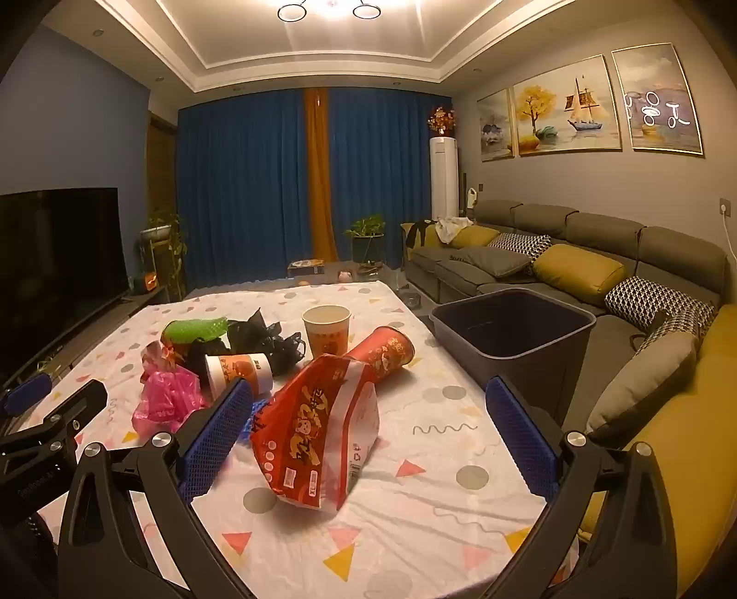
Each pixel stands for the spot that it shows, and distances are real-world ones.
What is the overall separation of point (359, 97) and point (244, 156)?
1621 millimetres

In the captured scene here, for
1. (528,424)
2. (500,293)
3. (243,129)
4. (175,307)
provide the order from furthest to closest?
(243,129), (175,307), (500,293), (528,424)

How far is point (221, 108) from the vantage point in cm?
263.3

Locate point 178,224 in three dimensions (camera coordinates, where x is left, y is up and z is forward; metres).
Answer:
(1.766, 0.724, 2.193)

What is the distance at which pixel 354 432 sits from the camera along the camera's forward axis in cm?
25.6

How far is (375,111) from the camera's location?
10.008 ft

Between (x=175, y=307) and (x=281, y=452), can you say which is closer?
(x=281, y=452)

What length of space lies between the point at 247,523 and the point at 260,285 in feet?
10.601

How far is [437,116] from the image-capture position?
3.005 meters

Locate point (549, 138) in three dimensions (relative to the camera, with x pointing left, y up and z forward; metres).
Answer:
(-1.591, 1.415, 1.800)

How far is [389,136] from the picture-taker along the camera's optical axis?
10.456ft

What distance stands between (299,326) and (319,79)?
3378mm

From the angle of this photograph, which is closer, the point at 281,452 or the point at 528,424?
the point at 528,424

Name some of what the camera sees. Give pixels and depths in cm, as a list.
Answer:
- grey bin [511, 332]: 55.7 cm
- red snack bag [318, 433]: 23.7 cm
- red cup [382, 353]: 36.3 cm

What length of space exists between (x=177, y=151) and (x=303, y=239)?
212.6 cm

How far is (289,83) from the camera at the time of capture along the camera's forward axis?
259.6cm

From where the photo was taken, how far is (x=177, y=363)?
343 millimetres

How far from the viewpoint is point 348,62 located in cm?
242.5
